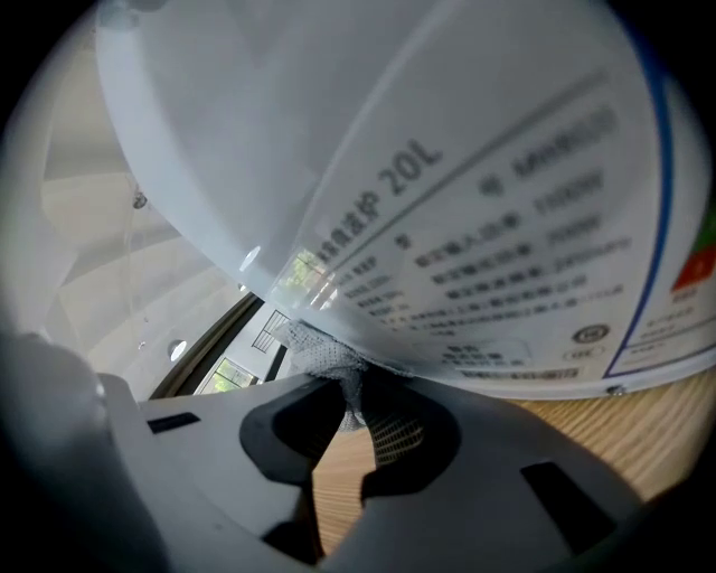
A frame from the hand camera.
### In terms of distance to the camera, which is greater: pixel (x=218, y=353) or pixel (x=275, y=374)?
[A] pixel (x=218, y=353)
[B] pixel (x=275, y=374)
B

### How much distance separates the camera from pixel (x=214, y=343)?
[A] 5.2in
[B] 3.0in
[C] 15.8in
[D] 9.1in
C

